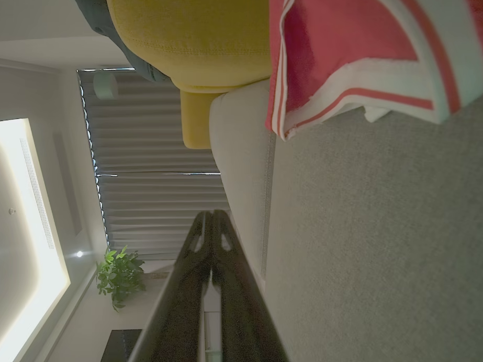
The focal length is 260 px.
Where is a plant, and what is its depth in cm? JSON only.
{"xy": [119, 270], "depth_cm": 384.1}
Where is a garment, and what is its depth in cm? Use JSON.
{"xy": [101, 22], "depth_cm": 98.8}
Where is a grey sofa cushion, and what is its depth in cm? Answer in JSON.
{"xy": [405, 244], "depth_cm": 14.6}
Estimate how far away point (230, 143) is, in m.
1.029
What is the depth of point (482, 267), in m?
0.107
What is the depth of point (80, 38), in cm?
166.0
